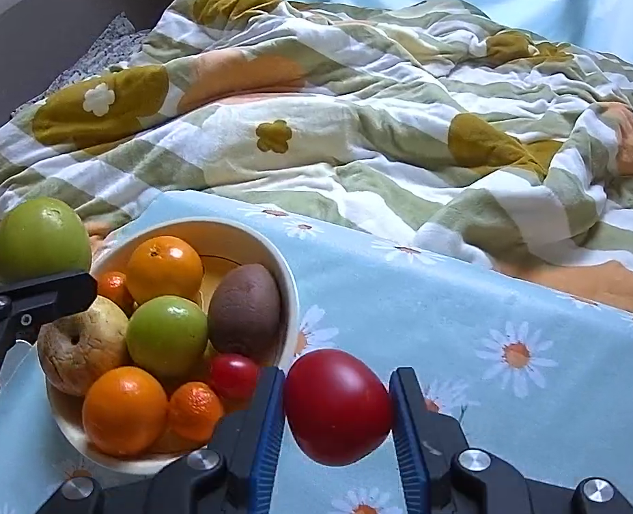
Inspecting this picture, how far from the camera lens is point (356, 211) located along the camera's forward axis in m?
0.562

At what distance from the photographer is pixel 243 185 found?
70.7cm

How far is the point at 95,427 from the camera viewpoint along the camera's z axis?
0.208m

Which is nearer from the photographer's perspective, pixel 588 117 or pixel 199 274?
pixel 199 274

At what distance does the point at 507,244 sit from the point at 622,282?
164 millimetres

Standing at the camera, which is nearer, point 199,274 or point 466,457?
point 466,457

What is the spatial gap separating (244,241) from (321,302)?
0.074 metres

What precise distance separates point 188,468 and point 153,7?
1674 millimetres

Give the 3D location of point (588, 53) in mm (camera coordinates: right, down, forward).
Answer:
(702, -545, 830)

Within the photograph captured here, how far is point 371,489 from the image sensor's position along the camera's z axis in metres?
0.214

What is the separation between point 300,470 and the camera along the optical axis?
22.8cm

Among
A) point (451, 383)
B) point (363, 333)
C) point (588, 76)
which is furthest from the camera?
point (588, 76)

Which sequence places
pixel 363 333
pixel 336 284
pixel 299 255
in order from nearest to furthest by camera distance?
pixel 363 333 → pixel 336 284 → pixel 299 255

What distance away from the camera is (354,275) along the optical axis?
1.025ft

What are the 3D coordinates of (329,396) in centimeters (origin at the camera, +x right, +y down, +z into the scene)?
(0.3, 3.7, 10.8)

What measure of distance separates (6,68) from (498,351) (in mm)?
1393

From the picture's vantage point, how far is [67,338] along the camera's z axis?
24.1 centimetres

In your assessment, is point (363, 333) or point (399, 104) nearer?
point (363, 333)

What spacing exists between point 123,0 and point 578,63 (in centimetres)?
143.5

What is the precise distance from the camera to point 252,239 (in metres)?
0.304

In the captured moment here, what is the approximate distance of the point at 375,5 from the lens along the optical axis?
1.296 meters

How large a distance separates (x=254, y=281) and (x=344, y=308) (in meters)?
0.068

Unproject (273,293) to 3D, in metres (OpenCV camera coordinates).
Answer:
(-0.028, 0.024, 0.273)
